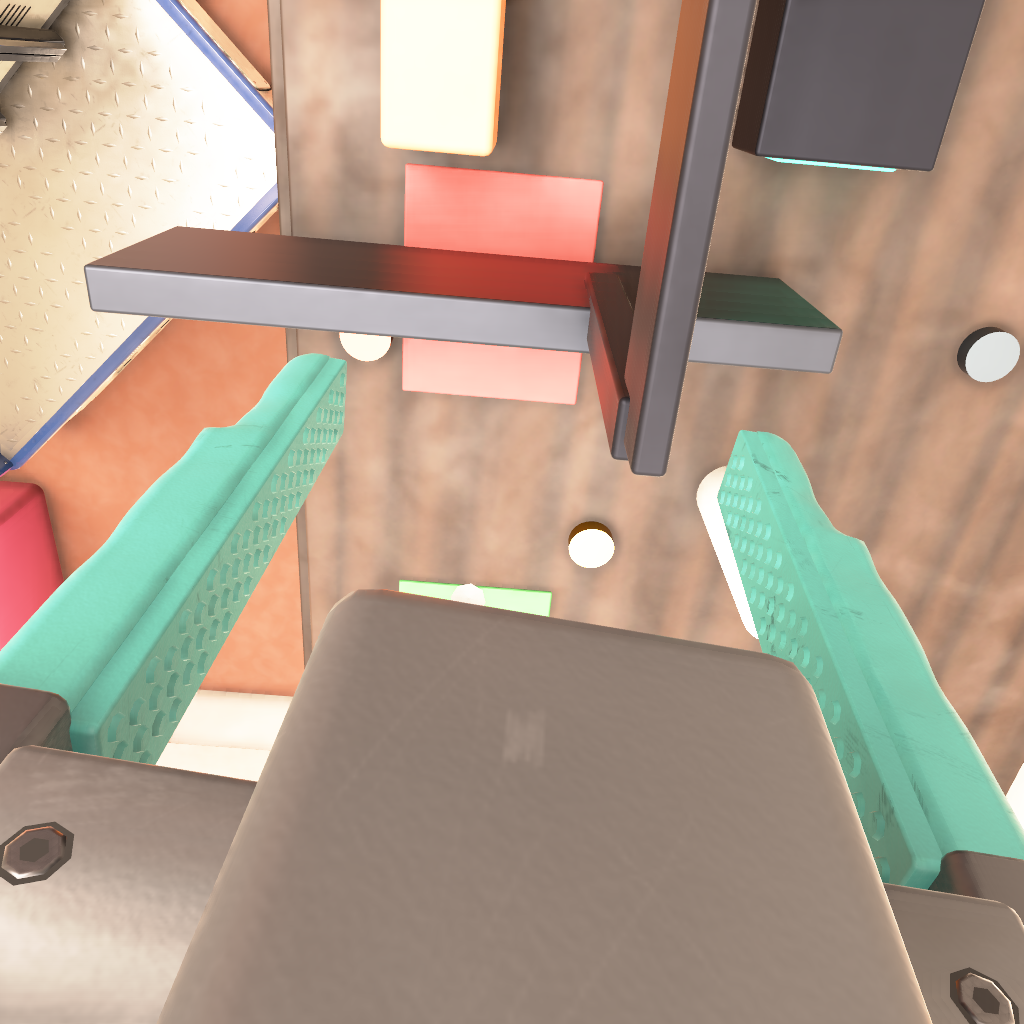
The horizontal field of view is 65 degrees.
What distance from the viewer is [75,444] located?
1529mm

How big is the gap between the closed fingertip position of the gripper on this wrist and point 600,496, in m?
0.326

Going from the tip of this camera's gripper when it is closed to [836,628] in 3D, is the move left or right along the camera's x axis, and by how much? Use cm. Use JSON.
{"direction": "right", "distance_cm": 3.9}

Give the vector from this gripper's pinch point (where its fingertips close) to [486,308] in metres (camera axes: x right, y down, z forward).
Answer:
(-0.016, -0.068, 0.169)

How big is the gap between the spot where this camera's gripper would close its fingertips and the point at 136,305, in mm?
248

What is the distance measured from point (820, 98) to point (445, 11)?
0.162 m

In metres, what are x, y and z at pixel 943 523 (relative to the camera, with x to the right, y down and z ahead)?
(0.266, 0.007, 0.494)

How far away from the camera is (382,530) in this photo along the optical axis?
0.505 metres

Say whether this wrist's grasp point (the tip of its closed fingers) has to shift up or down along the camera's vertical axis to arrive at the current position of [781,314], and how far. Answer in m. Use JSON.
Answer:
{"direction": "up", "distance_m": 0.070}

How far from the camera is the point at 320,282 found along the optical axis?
337 mm

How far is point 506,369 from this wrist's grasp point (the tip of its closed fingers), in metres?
0.289

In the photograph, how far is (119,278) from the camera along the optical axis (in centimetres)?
33.4

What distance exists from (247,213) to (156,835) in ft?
4.119

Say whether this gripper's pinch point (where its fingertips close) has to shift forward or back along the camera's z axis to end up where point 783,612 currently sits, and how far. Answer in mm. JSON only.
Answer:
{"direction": "back", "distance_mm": 44}

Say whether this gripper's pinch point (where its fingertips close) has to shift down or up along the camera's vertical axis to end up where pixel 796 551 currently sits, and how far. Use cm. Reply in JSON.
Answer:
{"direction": "down", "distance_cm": 2.3}

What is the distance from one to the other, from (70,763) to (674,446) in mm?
435

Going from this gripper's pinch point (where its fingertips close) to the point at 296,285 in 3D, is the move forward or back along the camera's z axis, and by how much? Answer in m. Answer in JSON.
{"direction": "forward", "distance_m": 0.166}

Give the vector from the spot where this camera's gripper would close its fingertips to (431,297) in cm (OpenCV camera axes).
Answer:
(-3.9, -7.3, 16.7)

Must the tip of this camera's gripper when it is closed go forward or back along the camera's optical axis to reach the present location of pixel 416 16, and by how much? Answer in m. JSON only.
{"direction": "forward", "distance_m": 0.162}

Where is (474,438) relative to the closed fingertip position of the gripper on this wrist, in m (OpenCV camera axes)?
(-0.028, -0.026, 0.306)
